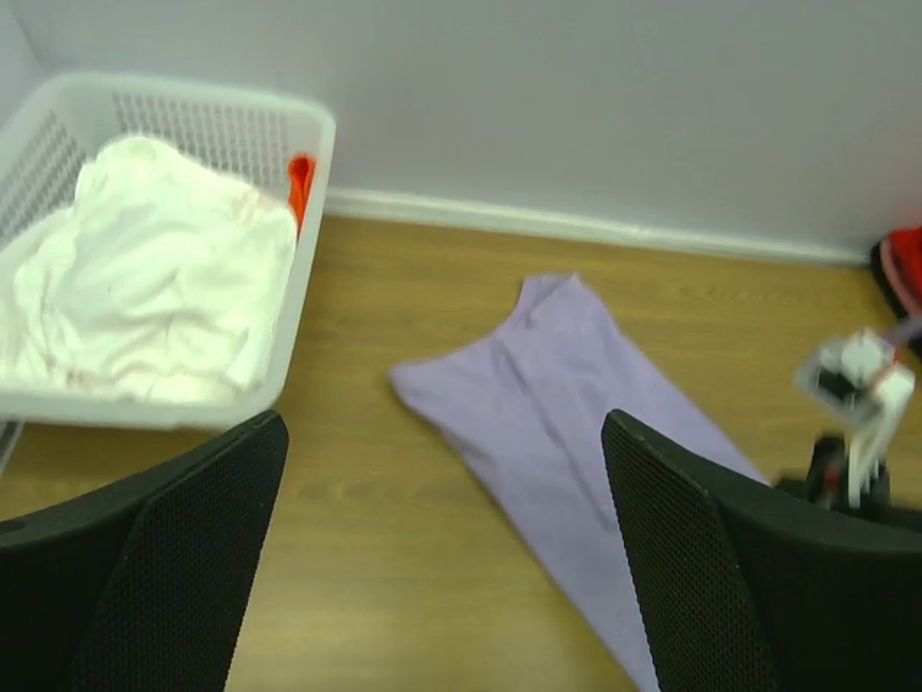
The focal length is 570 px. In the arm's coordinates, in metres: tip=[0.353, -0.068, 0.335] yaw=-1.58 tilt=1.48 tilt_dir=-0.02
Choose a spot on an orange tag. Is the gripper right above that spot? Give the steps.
Orange tag: at (300, 180)
Where the gripper would land: (384, 623)
Gap right in the picture ≈ -0.108 m
Gap up in the picture ≈ 0.342 m
Picture right, in the arm's axes = (cos(yaw), sin(yaw)) = (cos(-1.58), sin(-1.58)) = (-0.009, -1.000)
Picture up, in the arm's axes = (-sin(yaw), cos(yaw)) = (1.000, -0.009)
Move = gap right × picture right + gap up × picture up = -0.108 × (-0.009, -1.000) + 0.342 × (1.000, -0.009) = (0.343, 0.105) m
Target = tip + move = (0.353, -0.068) + (0.343, 0.105) = (0.696, 0.037) m
Distance to move = √(0.343² + 0.105²) = 0.359 m
Lined up (within 0.02 m)? 0.359 ≥ 0.02, so no
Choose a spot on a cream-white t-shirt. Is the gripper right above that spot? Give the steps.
Cream-white t-shirt: at (131, 274)
Where the gripper would land: (384, 623)
Gap right in the picture ≈ -0.223 m
Gap up in the picture ≈ 0.233 m
Picture right, in the arm's axes = (cos(yaw), sin(yaw)) = (cos(-1.58), sin(-1.58)) = (-0.009, -1.000)
Picture up, in the arm's axes = (-sin(yaw), cos(yaw)) = (1.000, -0.009)
Move = gap right × picture right + gap up × picture up = -0.223 × (-0.009, -1.000) + 0.233 × (1.000, -0.009) = (0.235, 0.221) m
Target = tip + move = (0.353, -0.068) + (0.235, 0.221) = (0.588, 0.153) m
Distance to move = √(0.235² + 0.221²) = 0.323 m
Lined up (within 0.02 m)? 0.323 ≥ 0.02, so no
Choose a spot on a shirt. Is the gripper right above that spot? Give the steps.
Shirt: at (576, 389)
Where the gripper would land: (384, 623)
Gap right in the picture ≈ 0.164 m
Gap up in the picture ≈ 0.207 m
Picture right, in the arm's axes = (cos(yaw), sin(yaw)) = (cos(-1.58), sin(-1.58)) = (-0.009, -1.000)
Picture up, in the arm's axes = (-sin(yaw), cos(yaw)) = (1.000, -0.009)
Move = gap right × picture right + gap up × picture up = 0.164 × (-0.009, -1.000) + 0.207 × (1.000, -0.009) = (0.206, -0.166) m
Target = tip + move = (0.353, -0.068) + (0.206, -0.166) = (0.559, -0.234) m
Distance to move = √(0.206² + (-0.166)²) = 0.265 m
Lined up (within 0.02 m)? 0.265 ≥ 0.02, so no
